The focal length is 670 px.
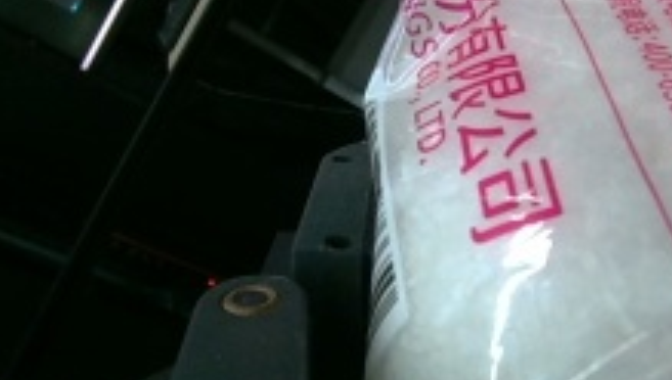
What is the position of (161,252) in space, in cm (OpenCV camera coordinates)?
(-43.1, 16.0, 175.0)

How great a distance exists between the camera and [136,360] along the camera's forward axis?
5.233ft

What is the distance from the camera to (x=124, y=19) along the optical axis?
5.255ft

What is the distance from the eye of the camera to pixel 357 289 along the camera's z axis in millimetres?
82

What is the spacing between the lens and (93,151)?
1.741 meters

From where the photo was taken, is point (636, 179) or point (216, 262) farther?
point (216, 262)

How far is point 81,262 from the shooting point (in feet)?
3.914

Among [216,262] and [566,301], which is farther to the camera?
[216,262]

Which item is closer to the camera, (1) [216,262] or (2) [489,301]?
(2) [489,301]

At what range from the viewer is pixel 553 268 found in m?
0.070

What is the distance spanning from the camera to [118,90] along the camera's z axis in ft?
5.396

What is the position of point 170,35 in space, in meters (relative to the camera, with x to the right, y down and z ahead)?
(-0.346, -0.330, 1.489)

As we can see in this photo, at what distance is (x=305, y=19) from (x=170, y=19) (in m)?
0.331

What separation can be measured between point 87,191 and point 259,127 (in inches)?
18.11

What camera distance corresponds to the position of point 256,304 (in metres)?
0.075

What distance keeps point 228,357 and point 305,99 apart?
1.670 meters

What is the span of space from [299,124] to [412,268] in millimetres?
1715

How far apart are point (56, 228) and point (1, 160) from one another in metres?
0.207

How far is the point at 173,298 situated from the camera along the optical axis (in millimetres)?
1714

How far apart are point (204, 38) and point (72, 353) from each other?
2.540 ft

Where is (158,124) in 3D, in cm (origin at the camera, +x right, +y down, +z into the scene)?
(-28.9, -10.9, 115.8)
